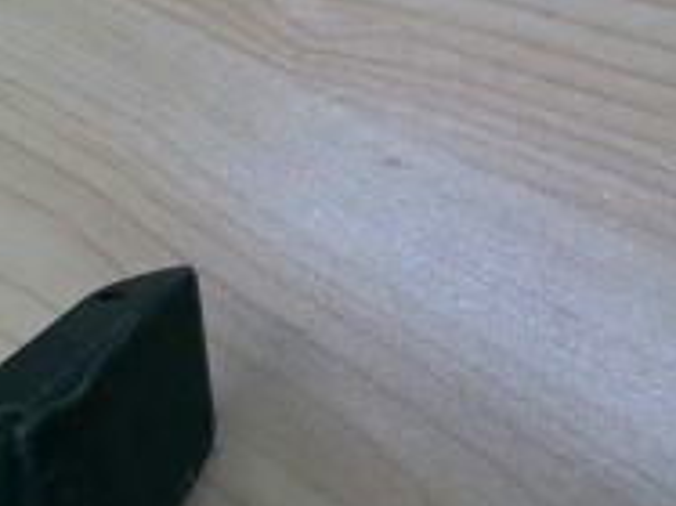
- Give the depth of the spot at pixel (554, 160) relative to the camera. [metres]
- 0.116 metres
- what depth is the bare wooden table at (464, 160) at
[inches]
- 4.6 inches
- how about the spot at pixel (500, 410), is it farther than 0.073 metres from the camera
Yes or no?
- yes
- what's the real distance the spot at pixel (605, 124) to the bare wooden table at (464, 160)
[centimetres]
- 2.3 centimetres
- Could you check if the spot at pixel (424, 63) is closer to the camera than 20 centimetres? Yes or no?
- yes
